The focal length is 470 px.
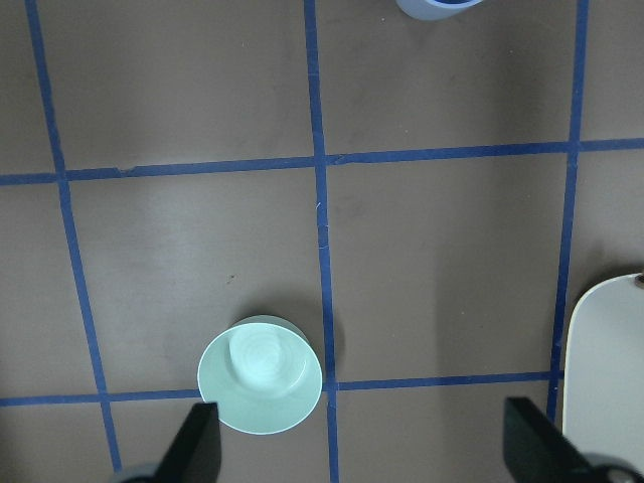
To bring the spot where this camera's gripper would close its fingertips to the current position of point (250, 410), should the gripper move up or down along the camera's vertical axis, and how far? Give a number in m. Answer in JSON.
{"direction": "down", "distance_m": 0.109}

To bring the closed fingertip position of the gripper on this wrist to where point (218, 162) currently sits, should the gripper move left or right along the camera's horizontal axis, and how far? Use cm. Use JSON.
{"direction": "left", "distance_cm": 10.8}

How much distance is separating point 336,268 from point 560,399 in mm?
278

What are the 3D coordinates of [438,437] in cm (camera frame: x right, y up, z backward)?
(12.4, -20.9, -50.4)

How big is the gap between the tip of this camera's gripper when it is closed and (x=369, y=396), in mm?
348

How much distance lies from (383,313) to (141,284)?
0.789 ft

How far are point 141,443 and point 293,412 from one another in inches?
6.97

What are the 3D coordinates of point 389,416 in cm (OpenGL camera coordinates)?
(7.1, -18.4, -49.7)

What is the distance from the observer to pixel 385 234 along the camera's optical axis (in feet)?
1.46

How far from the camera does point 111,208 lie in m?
0.44

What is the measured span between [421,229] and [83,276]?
12.99 inches

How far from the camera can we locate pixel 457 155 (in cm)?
42.7

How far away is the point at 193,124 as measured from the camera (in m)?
0.42

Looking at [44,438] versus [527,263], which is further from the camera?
[44,438]

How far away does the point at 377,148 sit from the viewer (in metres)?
0.42

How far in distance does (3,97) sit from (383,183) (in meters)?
0.35

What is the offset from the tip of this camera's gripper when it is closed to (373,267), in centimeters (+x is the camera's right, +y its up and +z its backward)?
(3.7, 3.5, -29.4)

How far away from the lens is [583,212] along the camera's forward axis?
441mm

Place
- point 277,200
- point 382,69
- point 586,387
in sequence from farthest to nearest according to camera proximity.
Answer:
point 586,387
point 277,200
point 382,69

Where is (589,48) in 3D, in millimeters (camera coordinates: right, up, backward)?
(231, 169, -404)

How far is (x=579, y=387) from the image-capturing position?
0.48 metres

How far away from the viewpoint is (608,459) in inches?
19.58

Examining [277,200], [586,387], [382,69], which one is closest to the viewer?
[382,69]

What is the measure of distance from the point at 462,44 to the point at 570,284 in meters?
0.25

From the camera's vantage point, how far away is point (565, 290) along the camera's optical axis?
46.1 centimetres

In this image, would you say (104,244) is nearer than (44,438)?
Yes
